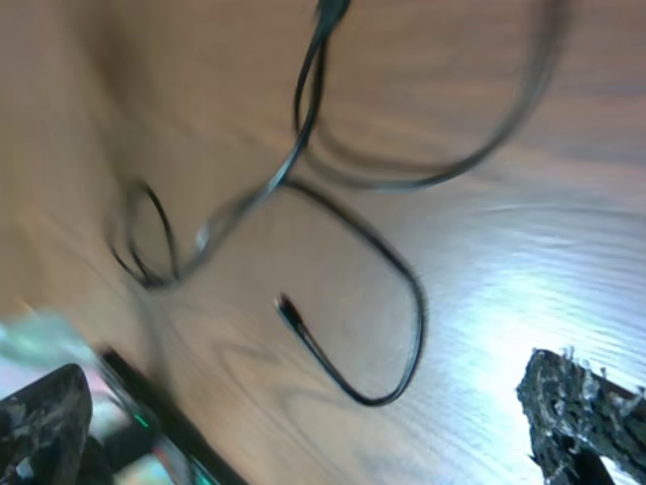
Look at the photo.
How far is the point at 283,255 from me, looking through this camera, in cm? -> 33.6 cm
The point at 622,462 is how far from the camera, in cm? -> 6.6 cm
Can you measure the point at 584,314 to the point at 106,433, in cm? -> 60.4 cm
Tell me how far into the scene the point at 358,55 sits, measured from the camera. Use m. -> 0.245 m
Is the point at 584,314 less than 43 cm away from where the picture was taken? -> Yes
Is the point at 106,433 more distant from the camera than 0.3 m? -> Yes
